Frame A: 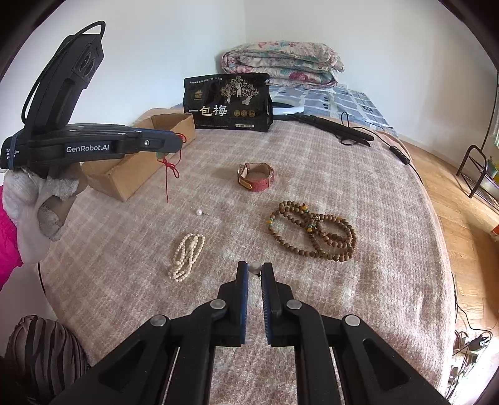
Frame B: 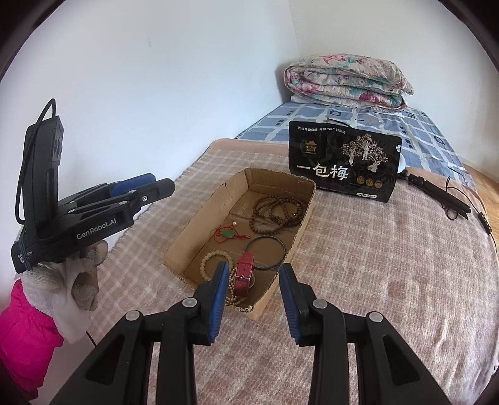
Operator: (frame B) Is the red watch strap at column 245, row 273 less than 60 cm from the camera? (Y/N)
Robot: Y
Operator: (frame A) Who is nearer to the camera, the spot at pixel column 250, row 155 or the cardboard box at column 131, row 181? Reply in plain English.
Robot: It looks like the cardboard box at column 131, row 181 is nearer.
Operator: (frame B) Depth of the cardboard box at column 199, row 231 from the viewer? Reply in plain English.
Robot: Maybe 34.6 cm.
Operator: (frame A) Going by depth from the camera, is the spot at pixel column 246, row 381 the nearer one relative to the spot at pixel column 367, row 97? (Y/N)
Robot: Y
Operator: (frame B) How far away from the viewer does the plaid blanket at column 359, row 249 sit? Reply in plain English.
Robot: I'd estimate 29.3 cm.
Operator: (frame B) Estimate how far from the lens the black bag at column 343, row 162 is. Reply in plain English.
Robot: It's roughly 35.1 cm from the lens.
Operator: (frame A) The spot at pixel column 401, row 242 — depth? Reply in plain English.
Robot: Around 21.4 cm.
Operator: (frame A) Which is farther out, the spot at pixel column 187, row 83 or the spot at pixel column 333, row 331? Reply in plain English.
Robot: Farther: the spot at pixel column 187, row 83
